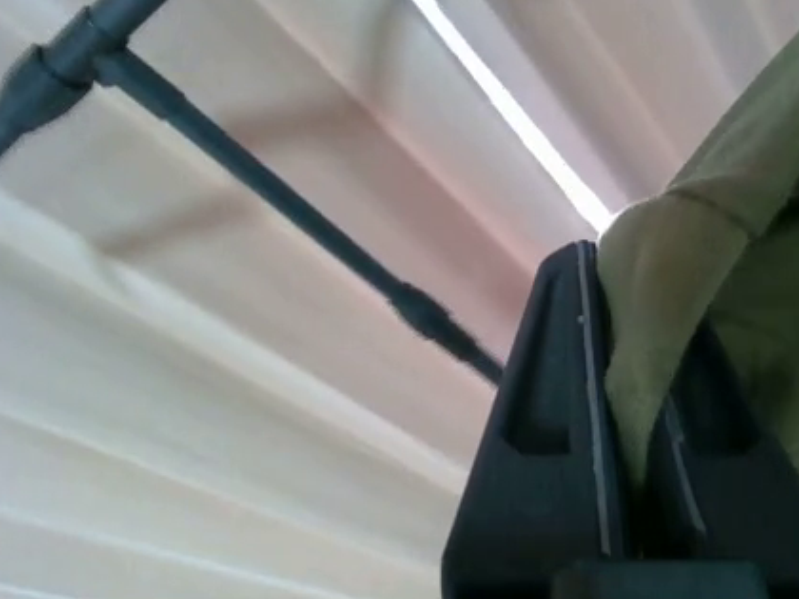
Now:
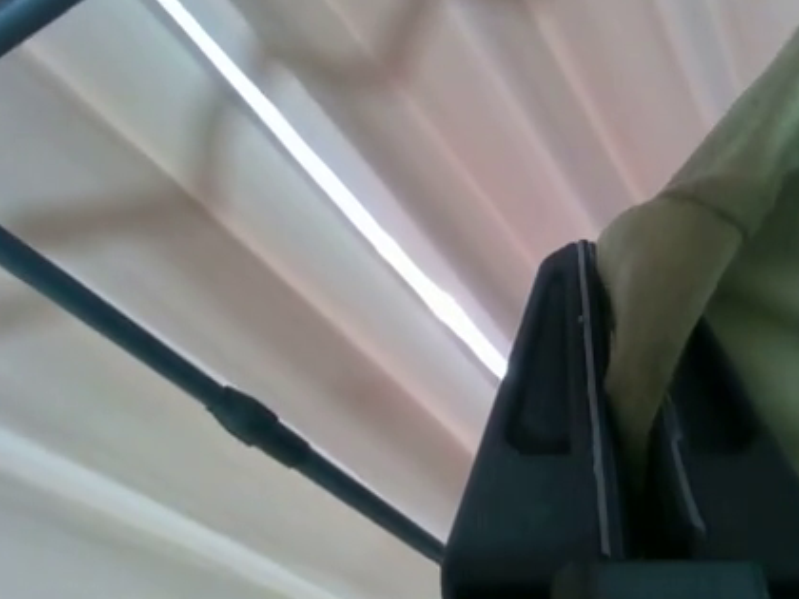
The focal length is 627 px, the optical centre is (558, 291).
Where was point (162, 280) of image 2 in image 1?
[337, 184]
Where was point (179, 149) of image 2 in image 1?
[351, 54]
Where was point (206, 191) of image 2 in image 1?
[372, 95]
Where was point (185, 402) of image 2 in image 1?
[356, 300]
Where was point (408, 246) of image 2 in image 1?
[563, 149]
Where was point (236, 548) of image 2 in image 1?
[400, 435]
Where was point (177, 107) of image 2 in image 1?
[350, 10]
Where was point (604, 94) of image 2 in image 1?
out of view
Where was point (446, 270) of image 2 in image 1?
[600, 175]
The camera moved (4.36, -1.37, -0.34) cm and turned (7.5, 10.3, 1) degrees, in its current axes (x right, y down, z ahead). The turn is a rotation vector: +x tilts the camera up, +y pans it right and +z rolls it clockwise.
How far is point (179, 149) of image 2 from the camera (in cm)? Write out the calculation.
In image 1: (351, 54)
Lens distortion: small
With the camera's turn undone = (351, 54) rotated by (-7.5, -10.3, -1) degrees = (225, 134)
Parallax in x = 225 - 179 = 46 px
Pixels from centre = 225 - 558 = -333 px
Depth = (focal length · move right - pixels from centre · move ahead) / parallax = (627 · 4.36 - (-333) · (-0.34)) / 46 = (2733.72 - 113.22) / 46 = 2620.5 / 46 = 57.0 cm
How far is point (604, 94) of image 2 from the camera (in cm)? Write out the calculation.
In image 1: out of view, so can't triangulate
Depth by eye ≈ 73.9 cm
